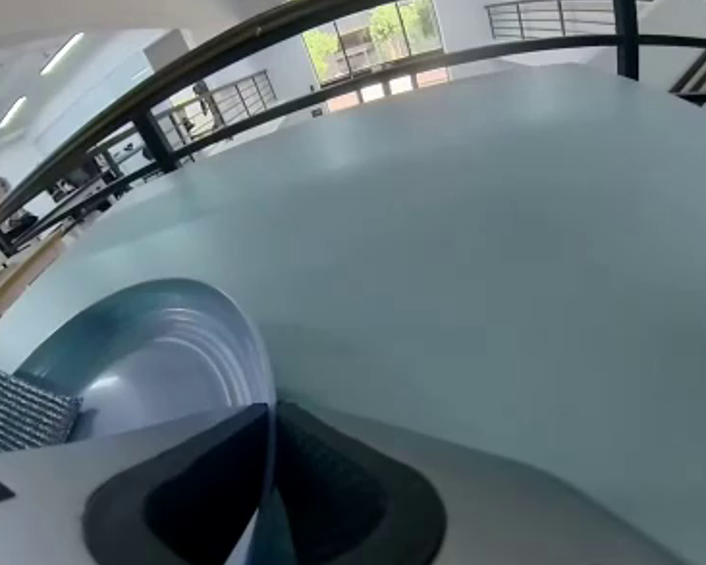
Input: Pixel [288, 137] farther than pixel [118, 355] by? [cm] Number only.
Output: 36.1
Input: How far is pixel [421, 62] from me, looking through this camera? [cm] Number only.
Output: 62.0
Input: What's the distance from my viewpoint to pixel [436, 272]? [cm] Number only.
Output: 18.5
Input: How much distance separates the camera from pixel [508, 174]? [cm] Number only.
Output: 24.7
Input: What's the range from the camera to pixel [299, 39]? [cm] Number only.
Output: 492.9
Input: Camera-to-pixel [286, 161] range? [cm] Number only.
Output: 41.9
